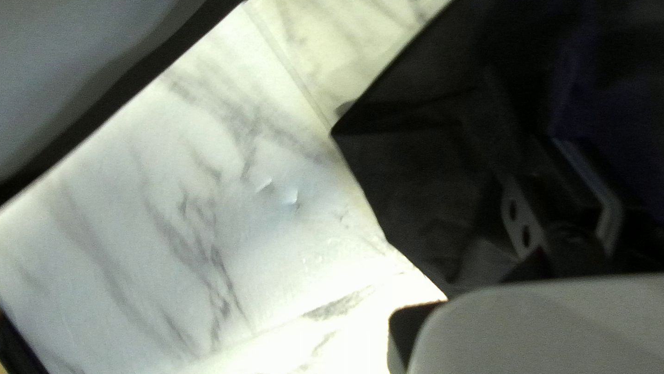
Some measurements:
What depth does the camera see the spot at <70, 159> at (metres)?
approx. 0.313 m
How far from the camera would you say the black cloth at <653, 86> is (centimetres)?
approx. 19.0 cm
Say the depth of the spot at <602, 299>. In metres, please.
approx. 0.073 m
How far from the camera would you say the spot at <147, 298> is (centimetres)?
approx. 32.9 cm
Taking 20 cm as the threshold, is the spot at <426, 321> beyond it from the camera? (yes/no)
no
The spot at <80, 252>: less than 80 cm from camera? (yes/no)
yes
